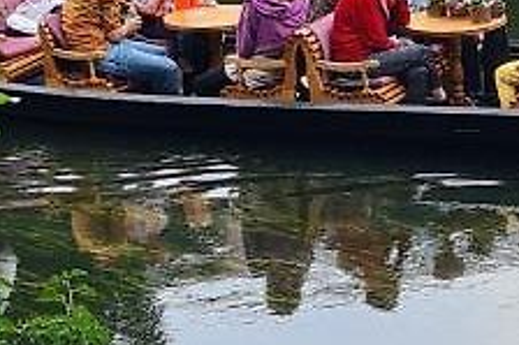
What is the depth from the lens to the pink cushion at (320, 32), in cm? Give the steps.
Edge pixels: (333, 11), (328, 60)
Physical size across the view: about 29.1 cm
Size in pixels = sqrt((333 - 328)^2 + (60 - 11)^2) = 49 px
Focal length: about 2300 px
Depth = focal length * physical size / size in pixels = 2300 * 29.1 / 49 = 1365.9 cm
